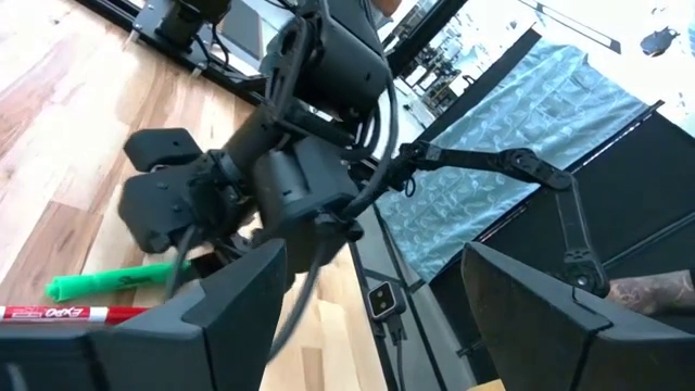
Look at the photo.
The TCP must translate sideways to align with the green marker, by 230 mm left.
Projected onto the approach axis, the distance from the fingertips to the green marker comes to 134 mm.
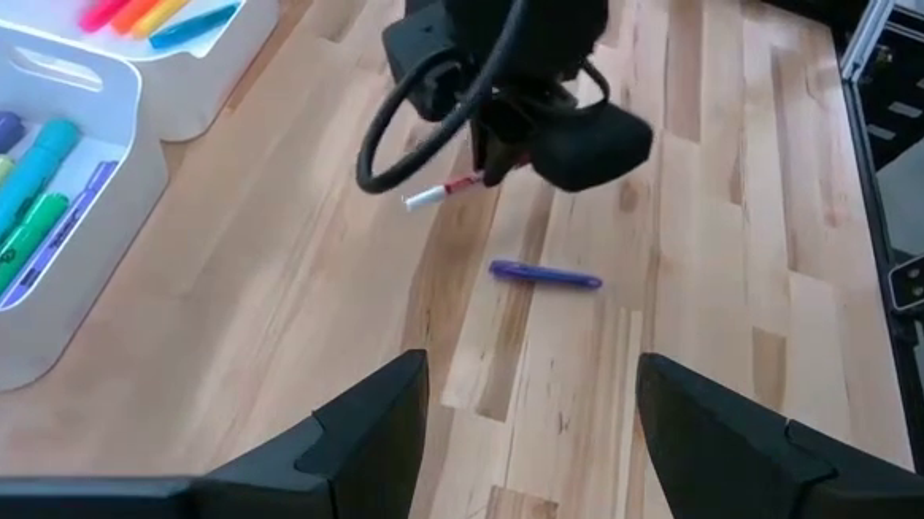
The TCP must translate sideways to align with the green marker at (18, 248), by 294 mm left.
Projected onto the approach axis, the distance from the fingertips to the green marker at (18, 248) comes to 195 mm.
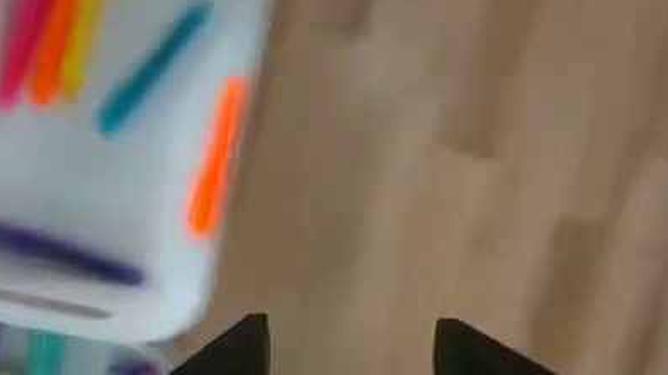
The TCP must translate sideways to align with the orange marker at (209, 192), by 64 mm left.
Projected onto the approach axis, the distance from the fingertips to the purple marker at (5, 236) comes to 161 mm.
